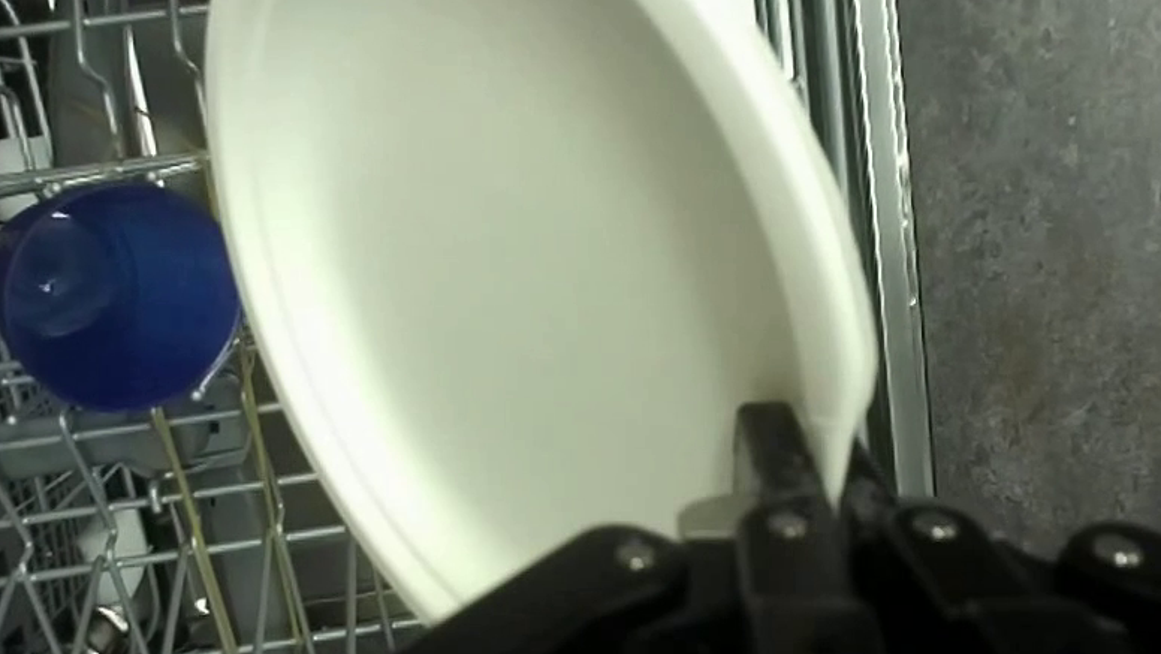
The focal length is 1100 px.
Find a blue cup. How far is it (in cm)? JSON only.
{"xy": [108, 268], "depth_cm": 35.9}
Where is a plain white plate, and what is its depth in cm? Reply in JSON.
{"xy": [534, 208], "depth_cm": 20.6}
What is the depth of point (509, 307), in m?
0.220
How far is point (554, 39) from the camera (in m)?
0.182
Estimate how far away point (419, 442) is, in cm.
24.9
